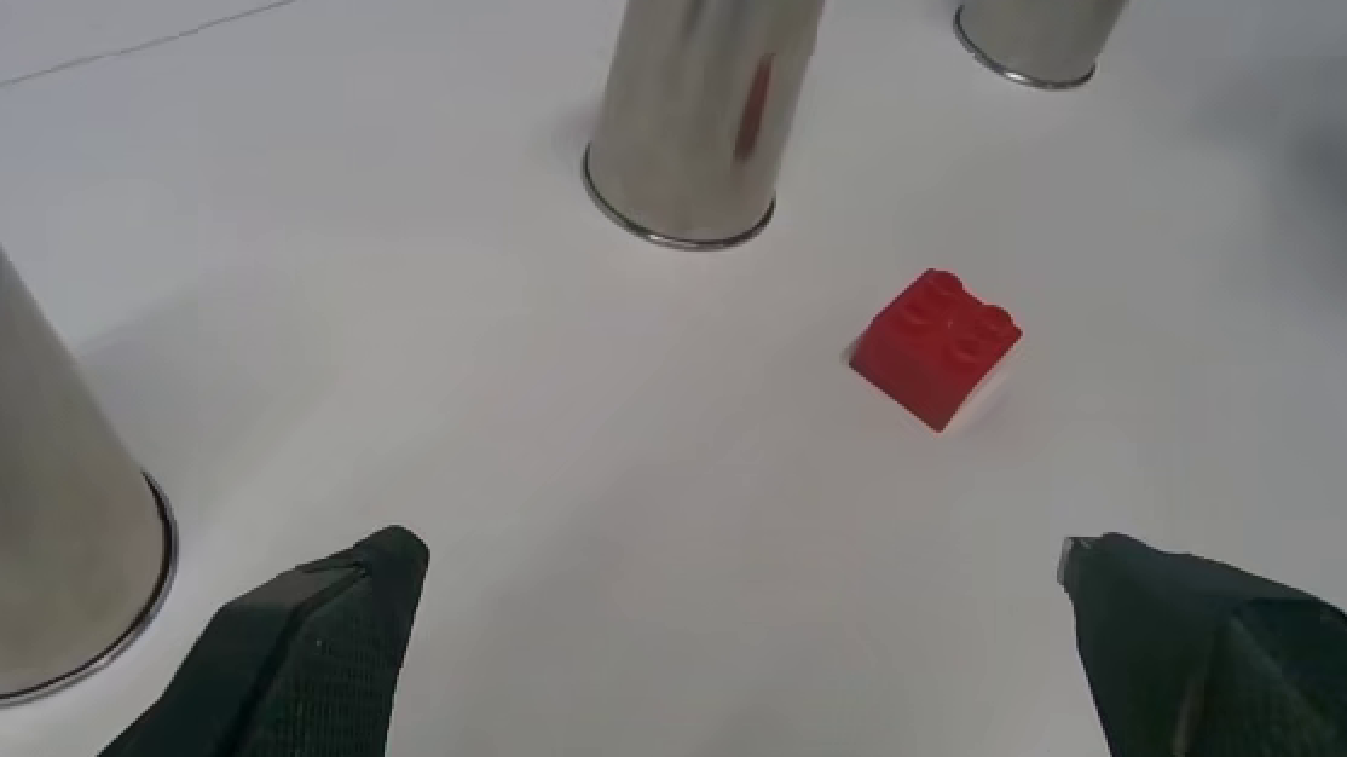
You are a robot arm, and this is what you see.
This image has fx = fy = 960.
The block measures 3 centimetres across.
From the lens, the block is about 25 centimetres away.
